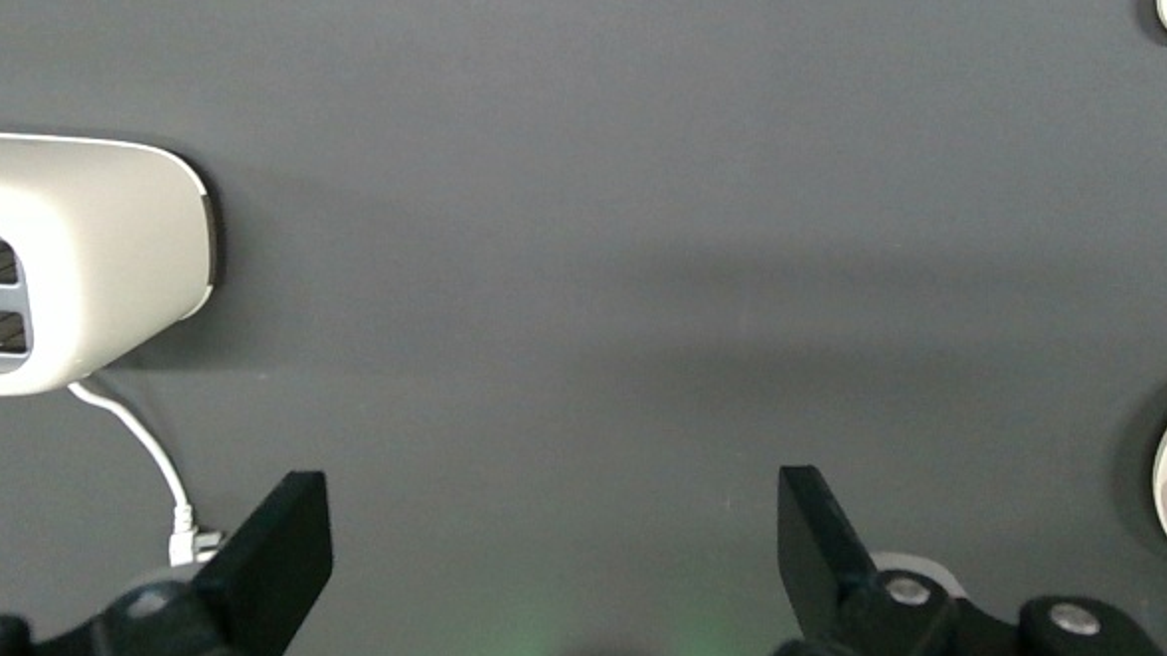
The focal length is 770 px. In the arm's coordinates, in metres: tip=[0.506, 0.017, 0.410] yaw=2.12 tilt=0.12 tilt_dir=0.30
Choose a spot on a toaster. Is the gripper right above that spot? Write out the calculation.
Toaster: at (62, 259)
Where the gripper would land: (607, 195)
Error right in the image ~ -0.302 m
Error up in the image ~ -0.004 m
Image right, in the arm's axes = (cos(yaw), sin(yaw)) = (cos(2.12), sin(2.12)) = (-0.522, 0.853)
Image up, in the arm's axes = (-sin(yaw), cos(yaw)) = (-0.853, -0.522)
Move = error right * image right + error up * image up = -0.302 * (-0.522, 0.853) + (-0.004) * (-0.853, -0.522) = (0.161, -0.256) m
New position = tip + move = (0.506, 0.017) + (0.161, -0.256) = (0.667, -0.239) m
Distance to move = sqrt(0.161**2 + (-0.256)**2) = 0.302 m
Lined up (within 0.02 m)? 0.302 >= 0.02, so no
